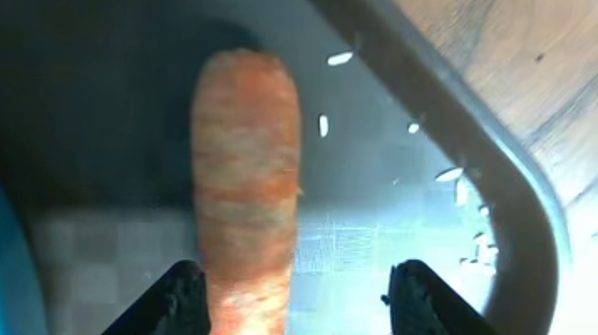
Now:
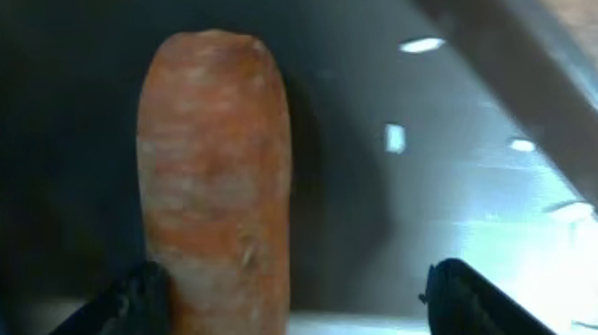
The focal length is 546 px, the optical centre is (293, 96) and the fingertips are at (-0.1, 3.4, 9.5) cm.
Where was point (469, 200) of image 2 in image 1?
[380, 171]
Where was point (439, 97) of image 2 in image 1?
[355, 96]
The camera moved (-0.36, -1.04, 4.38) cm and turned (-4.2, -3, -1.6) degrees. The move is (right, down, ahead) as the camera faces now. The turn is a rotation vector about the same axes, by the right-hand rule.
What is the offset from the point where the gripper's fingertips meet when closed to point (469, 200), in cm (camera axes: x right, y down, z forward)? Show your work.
In image 1: (380, 171)
Lens distortion: small
Corrected for the turn = (380, 171) rotated by (4.2, 3, 1.6) degrees = (407, 134)
Parallax in y = 134 - 200 = -66 px
Pixels from centre = 134 - 96 = 38 px
Depth = (focal length × move down - pixels from centre × move ahead) / parallax = (546 × (-1.04) - 38 × 4.38) / (-66) = (-567.84 - 166.44) / (-66) = -734.28 / (-66) = 11.1 cm
Right of the camera = (x - centre x) × depth / focal length = (469 - 293) × 11.1 / 546 = 3.6 cm
Down from the camera = (y - centre y) × depth / focal length = (200 - 96) × 11.1 / 546 = 2.1 cm
Offset = (right, down, depth) - fingertips = (3.6, 2.1, 11.1) - (-0.1, 3.4, 9.5) = (3.7, -1.3, 1.6) cm
Would the fingertips close on that exact spot? no
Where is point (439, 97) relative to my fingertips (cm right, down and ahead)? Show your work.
In image 1: (355, 96)
Lens distortion: small
Corrected for the turn = (355, 96) rotated by (4.2, 3, 1.6) degrees = (385, 58)
Parallax in x = 385 - 439 = -54 px
Pixels from centre = 385 - 293 = 92 px
Depth = (focal length × move right - pixels from centre × move ahead) / parallax = (546 × (-0.36) - 92 × 4.38) / (-54) = (-196.56 - 402.96) / (-54) = -599.52 / (-54) = 11.1 cm
Right of the camera = (x - centre x) × depth / focal length = (439 - 293) × 11.1 / 546 = 3.0 cm
Down from the camera = (y - centre y) × depth / focal length = (97 - 96) × 11.1 / 546 = 0.0 cm
Offset = (right, down, depth) - fingertips = (3.0, 0.0, 11.1) - (-0.1, 3.4, 9.5) = (3.1, -3.4, 1.6) cm
Would the fingertips close on that exact spot? no
